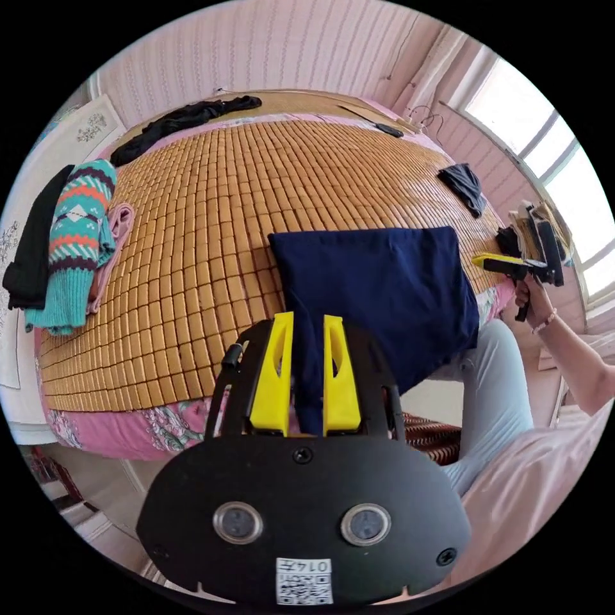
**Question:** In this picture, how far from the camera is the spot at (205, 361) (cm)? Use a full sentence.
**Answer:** Measured from the camera, the spot at (205, 361) is 26.2 centimeters away.

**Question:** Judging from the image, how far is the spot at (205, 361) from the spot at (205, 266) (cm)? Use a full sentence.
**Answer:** The distance from the spot at (205, 361) to the spot at (205, 266) is 17.2 centimeters.

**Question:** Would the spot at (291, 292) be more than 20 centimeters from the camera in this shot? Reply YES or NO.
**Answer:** YES.

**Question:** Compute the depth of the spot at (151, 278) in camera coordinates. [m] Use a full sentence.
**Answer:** The camera sees the spot at (151, 278) at a depth of 0.277 meters.

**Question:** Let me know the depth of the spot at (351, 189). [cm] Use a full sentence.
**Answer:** The estimated depth of the spot at (351, 189) from the camera is 44.1 centimeters.

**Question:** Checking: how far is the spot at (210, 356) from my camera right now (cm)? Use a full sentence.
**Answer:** From the viewpoint of this photo, the spot at (210, 356) is 26.6 centimeters away.

